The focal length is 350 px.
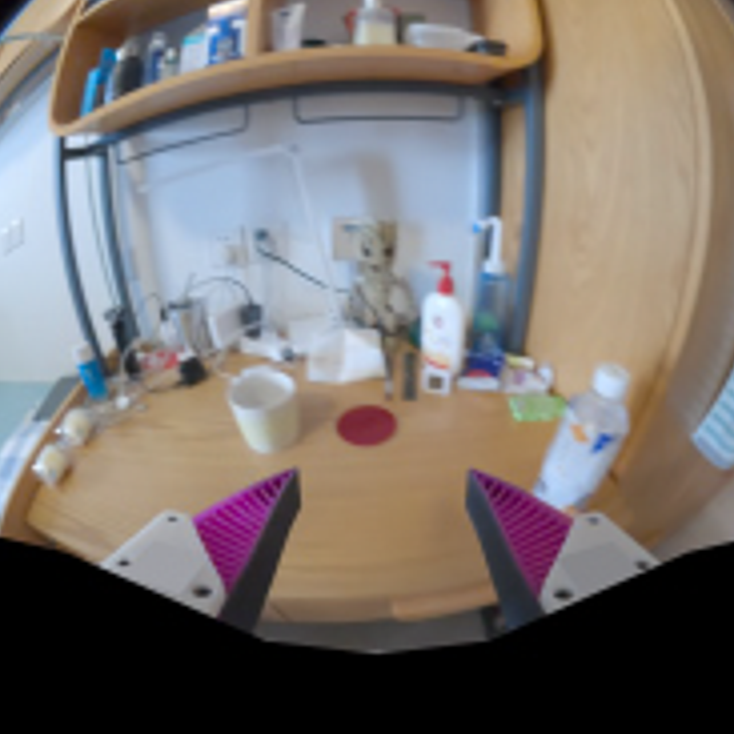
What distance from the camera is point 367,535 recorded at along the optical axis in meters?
0.353

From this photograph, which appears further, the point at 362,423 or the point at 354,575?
the point at 362,423

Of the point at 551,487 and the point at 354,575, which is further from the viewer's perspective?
the point at 354,575

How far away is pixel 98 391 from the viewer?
1.727 ft

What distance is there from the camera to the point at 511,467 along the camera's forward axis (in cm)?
41.5

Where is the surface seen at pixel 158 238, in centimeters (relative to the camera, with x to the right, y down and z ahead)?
(-47.7, -27.7, 65.1)

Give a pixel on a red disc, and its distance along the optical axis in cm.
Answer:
[367,423], 50.8 cm

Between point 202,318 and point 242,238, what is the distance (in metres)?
0.189

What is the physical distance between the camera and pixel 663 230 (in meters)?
0.243

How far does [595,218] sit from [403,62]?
0.341 metres

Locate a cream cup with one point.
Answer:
(266, 407)

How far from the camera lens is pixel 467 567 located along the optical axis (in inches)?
12.08

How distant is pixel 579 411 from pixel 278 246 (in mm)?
637

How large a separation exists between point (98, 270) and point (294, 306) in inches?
20.84

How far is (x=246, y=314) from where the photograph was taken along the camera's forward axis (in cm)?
66.1

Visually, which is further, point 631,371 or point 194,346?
point 194,346

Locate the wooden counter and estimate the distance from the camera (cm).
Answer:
(350, 491), 40.8 cm

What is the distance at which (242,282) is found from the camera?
71.7cm

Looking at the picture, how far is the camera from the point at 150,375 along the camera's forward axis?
0.629 metres

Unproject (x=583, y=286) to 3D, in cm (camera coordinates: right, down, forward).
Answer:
(30.6, -10.7, 41.7)
